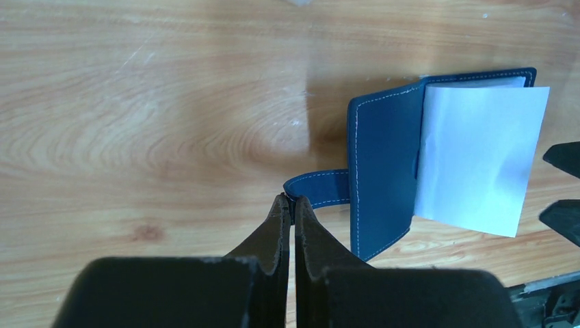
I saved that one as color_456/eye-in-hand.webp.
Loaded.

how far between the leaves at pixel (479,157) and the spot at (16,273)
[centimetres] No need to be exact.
27
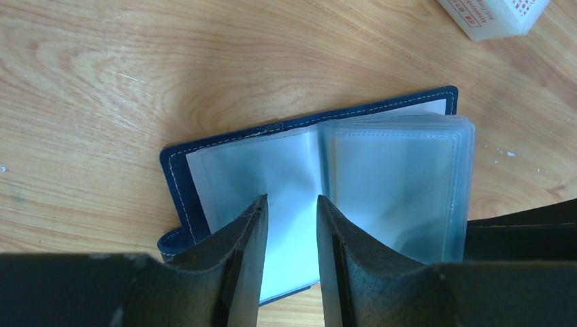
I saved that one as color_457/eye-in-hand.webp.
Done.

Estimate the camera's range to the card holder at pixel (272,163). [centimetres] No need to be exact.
15
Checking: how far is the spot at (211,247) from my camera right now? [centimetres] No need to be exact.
8
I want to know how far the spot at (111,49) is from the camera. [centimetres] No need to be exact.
11
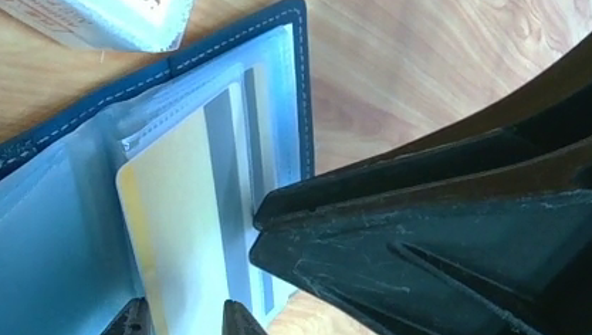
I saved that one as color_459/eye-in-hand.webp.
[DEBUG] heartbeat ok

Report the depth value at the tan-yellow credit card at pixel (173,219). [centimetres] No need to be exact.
15
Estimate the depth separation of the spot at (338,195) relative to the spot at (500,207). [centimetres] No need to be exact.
3
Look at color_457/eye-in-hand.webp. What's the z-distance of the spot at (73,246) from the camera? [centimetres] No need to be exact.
13
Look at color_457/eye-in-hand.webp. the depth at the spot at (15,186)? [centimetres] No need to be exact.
12
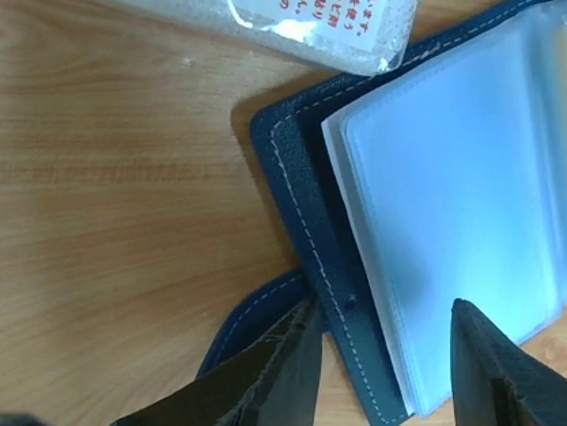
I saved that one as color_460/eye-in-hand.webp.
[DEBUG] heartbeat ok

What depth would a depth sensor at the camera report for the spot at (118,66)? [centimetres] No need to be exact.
12
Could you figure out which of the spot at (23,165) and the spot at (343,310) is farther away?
spot at (343,310)
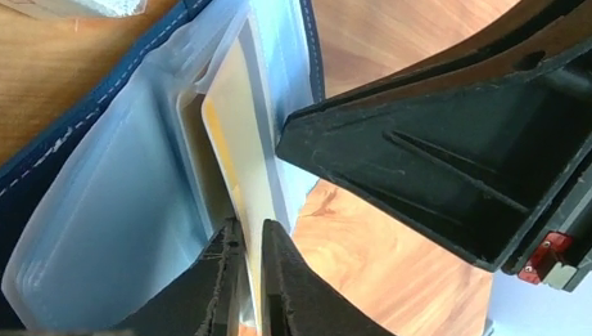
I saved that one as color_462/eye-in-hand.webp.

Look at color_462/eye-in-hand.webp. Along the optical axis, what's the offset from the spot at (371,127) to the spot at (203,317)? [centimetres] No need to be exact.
-9
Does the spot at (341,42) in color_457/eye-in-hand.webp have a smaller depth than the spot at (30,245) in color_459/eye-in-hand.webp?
nope
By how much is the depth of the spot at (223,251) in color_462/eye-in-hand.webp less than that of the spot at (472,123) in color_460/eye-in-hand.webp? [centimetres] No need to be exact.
3
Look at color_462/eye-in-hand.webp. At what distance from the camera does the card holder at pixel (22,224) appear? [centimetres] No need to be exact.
11
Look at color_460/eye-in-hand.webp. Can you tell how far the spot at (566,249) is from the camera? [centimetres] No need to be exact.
17
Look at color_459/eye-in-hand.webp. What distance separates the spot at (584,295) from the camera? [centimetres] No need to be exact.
16
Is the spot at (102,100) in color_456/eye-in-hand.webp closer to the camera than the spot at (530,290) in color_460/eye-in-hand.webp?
yep
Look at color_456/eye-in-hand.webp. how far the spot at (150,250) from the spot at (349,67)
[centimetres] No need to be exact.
16
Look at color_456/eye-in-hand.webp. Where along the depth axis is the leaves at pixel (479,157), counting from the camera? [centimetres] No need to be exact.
18
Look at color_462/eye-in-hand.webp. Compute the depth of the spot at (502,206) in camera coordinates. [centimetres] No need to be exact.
18
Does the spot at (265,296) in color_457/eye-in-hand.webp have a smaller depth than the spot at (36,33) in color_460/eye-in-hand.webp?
nope
